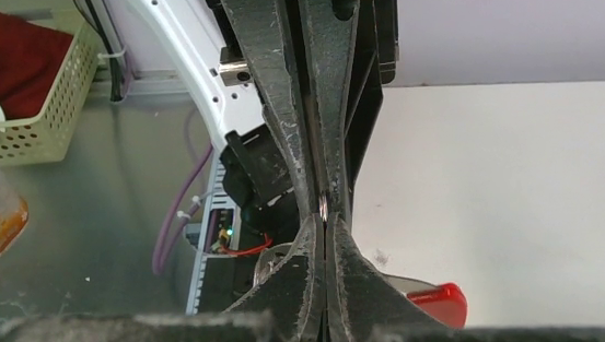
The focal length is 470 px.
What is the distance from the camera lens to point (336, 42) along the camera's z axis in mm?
148

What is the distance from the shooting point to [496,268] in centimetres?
51.1

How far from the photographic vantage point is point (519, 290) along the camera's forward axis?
49.0 cm

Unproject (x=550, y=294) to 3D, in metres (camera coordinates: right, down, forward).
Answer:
(0.265, 0.132, 0.485)

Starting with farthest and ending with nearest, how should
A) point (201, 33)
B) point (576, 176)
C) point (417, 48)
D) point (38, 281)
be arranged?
point (417, 48) → point (576, 176) → point (38, 281) → point (201, 33)

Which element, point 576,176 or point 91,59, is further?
point 91,59

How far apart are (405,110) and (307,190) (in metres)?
0.57

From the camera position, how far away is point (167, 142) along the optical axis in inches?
26.68

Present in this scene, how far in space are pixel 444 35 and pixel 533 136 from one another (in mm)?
213

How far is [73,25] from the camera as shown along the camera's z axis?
775 mm

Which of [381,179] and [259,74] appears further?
[381,179]

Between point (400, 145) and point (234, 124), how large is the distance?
0.28 metres

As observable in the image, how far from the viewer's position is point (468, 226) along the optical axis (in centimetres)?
54.9

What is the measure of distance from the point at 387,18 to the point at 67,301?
0.48m

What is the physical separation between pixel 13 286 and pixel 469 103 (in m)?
0.64

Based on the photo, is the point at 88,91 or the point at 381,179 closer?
the point at 381,179

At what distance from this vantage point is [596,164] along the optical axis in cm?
59.8

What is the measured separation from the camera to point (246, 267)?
525 millimetres

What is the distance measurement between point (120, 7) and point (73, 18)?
10.9 cm

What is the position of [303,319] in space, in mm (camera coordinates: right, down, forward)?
(0, 24, 75)

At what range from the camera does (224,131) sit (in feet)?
1.49

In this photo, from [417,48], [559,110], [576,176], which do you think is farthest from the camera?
[417,48]

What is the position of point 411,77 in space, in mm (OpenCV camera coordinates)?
(187, -160, 795)
